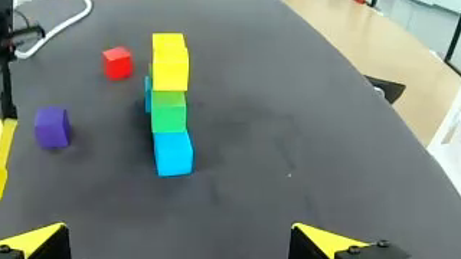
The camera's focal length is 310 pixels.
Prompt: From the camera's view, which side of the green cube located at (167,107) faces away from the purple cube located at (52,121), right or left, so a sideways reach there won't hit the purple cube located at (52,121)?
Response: right

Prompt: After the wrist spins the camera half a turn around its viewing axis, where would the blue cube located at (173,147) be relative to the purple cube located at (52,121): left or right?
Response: left

